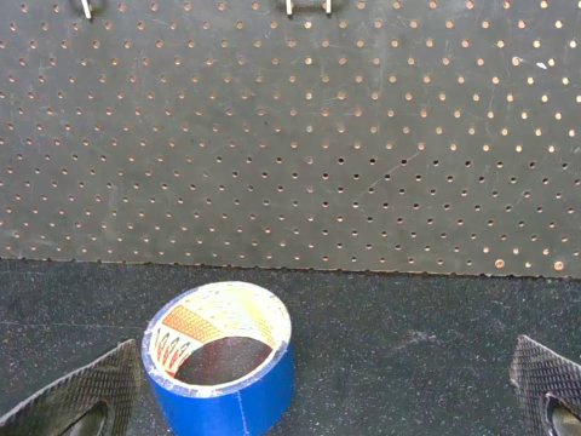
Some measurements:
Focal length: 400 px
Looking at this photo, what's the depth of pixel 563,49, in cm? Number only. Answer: 27
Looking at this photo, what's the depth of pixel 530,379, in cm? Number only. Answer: 9
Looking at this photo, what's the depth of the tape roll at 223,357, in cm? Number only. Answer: 29
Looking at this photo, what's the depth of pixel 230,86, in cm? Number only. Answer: 32
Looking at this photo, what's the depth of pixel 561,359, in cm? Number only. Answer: 8
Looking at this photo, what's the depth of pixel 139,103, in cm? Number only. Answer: 34
